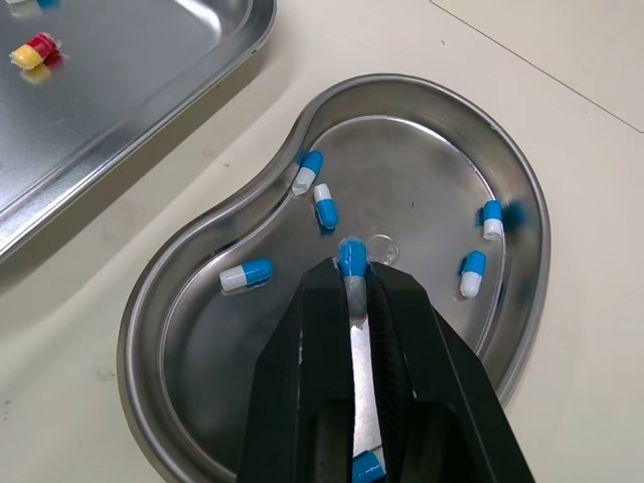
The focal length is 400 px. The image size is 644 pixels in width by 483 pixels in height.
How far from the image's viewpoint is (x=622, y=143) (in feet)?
0.765

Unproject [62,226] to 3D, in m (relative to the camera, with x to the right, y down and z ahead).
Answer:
(-0.098, -0.006, 0.147)

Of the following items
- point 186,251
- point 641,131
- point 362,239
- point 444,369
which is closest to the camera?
point 444,369

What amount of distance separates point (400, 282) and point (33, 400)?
0.122 m

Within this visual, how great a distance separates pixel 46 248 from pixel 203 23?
13.3 centimetres

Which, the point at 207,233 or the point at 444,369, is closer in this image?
the point at 444,369

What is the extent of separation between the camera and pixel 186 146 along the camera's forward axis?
0.170m

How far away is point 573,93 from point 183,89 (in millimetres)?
233

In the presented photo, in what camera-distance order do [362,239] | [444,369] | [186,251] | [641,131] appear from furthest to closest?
[641,131]
[362,239]
[186,251]
[444,369]

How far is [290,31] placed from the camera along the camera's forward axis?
211 mm

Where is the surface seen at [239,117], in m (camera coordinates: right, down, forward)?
(-0.038, -0.059, 0.181)

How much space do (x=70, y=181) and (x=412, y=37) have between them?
8.01 inches

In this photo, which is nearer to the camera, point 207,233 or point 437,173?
point 207,233

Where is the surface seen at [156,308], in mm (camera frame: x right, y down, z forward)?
(-53, 21, 124)

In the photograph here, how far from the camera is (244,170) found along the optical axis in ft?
0.563

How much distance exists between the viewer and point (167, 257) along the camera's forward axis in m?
0.125

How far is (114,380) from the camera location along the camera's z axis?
129 mm

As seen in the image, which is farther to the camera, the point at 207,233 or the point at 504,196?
the point at 504,196

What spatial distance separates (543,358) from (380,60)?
0.563 ft

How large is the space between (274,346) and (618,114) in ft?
0.924

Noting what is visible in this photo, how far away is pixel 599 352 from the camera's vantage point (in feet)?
0.540

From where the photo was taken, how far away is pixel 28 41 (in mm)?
169

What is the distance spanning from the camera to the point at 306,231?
0.530 feet
